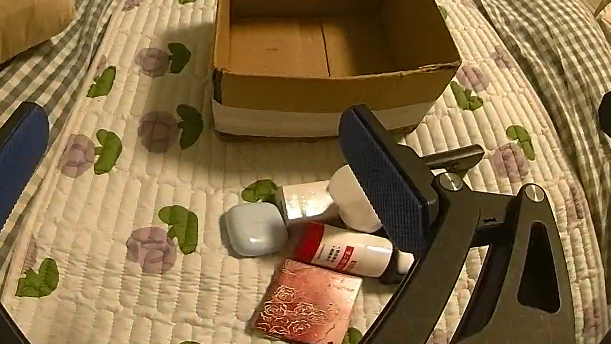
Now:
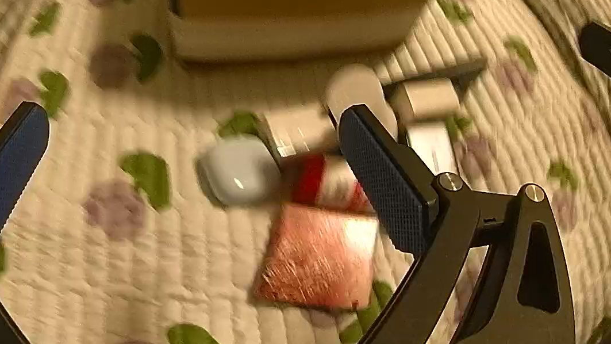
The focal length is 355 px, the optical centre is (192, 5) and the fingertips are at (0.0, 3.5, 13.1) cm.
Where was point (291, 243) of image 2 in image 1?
[286, 290]
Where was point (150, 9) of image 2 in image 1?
[195, 82]
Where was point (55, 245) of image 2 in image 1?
[98, 272]
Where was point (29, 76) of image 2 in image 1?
[87, 133]
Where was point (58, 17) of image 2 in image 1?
[114, 82]
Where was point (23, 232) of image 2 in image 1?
[73, 260]
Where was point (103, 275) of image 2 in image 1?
[134, 299]
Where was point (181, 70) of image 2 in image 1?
[217, 140]
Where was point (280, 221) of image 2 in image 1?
[280, 272]
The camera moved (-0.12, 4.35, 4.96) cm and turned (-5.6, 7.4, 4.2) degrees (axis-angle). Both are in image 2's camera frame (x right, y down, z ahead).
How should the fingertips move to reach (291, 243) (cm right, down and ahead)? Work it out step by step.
Same point in image 1: (286, 290)
Lens distortion: too large to triangulate
Estimated depth ≈ 17.2 cm
Right of the camera ≈ 5.9 cm
Down from the camera ≈ 14.2 cm
From the fingertips = (right, down, depth) - fingertips = (5.9, 14.2, 17.2) - (0.0, 3.5, 13.1) = (5.9, 10.7, 4.1) cm
Between the fingers? no
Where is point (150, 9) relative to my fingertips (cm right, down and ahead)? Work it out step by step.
Same point in image 1: (195, 82)
Lens distortion: small
With the camera's turn undone = (195, 82) rotated by (5.6, -7.4, -4.2) degrees = (154, 48)
Disparity in y = 48 - 9 = 39 px
Pixels from centre = 48 - 5 = 43 px
Depth = (focal length · move down - pixels from centre · move ahead) / disparity = (355 · 4.35 - 43 · 4.96) / 39 = (1544.25 - 213.28) / 39 = 1330.97 / 39 = 34.1 cm
Right of the camera = (x - centre x) · depth / focal length = (150 - 192) · 34.1 / 355 = -4.0 cm
Down from the camera = (y - centre y) · depth / focal length = (9 - 5) · 34.1 / 355 = 0.4 cm
From the fingertips = (right, down, depth) - fingertips = (-4.0, 0.4, 34.1) - (0.0, 3.5, 13.1) = (-4.0, -3.1, 21.0) cm
Between the fingers? no
